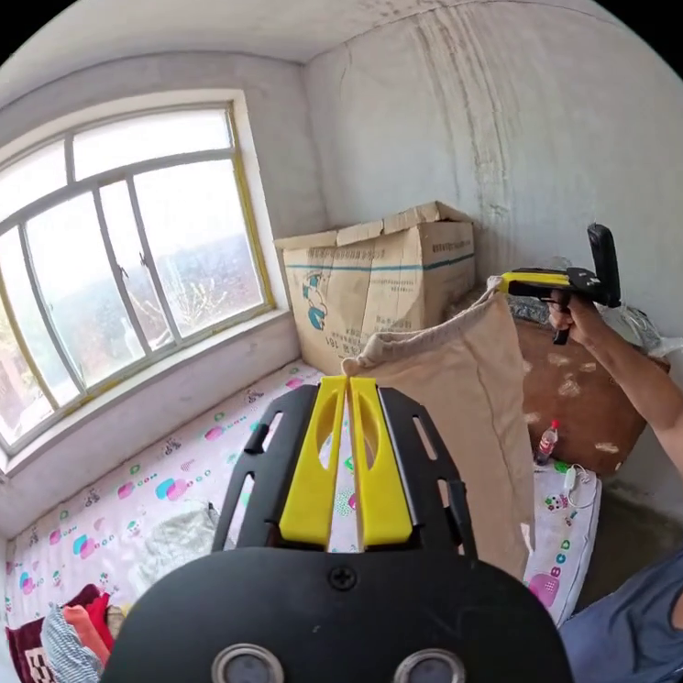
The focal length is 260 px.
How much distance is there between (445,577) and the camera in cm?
3.8

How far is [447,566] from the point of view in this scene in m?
0.041

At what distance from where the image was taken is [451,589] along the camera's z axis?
1.40 inches

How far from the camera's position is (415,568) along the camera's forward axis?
41mm

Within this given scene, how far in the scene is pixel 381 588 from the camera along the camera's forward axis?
3.7cm
